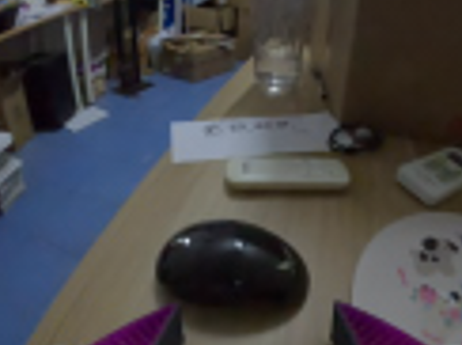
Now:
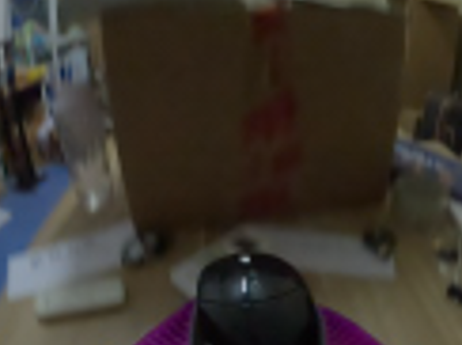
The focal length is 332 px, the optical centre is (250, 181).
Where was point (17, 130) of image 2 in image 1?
[129, 34]
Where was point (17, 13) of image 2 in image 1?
out of view
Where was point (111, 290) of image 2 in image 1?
[334, 170]
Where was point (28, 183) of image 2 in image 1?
[132, 88]
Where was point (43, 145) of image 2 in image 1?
[153, 55]
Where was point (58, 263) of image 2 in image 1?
[245, 135]
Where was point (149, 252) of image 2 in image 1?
[362, 145]
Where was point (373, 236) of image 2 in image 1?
out of view
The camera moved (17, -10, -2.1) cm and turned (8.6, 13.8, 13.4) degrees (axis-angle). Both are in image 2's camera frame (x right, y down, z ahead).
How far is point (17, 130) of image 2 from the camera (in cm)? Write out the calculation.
In image 1: (129, 34)
Lens distortion: too large to triangulate
Depth ≈ 210.6 cm
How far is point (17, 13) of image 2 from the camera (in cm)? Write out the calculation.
In image 1: out of view, so can't triangulate
Depth ≈ 246.8 cm
